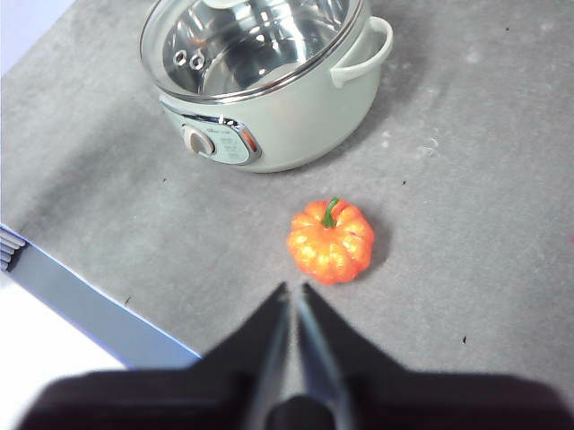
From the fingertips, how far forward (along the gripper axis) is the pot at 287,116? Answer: ~27.3 centimeters
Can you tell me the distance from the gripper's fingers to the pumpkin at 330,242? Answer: ~23.4 centimeters
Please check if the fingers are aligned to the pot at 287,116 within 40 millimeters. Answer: yes
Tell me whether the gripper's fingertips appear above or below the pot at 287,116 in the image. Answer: below
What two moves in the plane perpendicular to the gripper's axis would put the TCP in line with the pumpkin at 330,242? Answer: 3.3 centimeters to the right / 8.4 centimeters down
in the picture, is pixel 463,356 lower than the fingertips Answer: yes
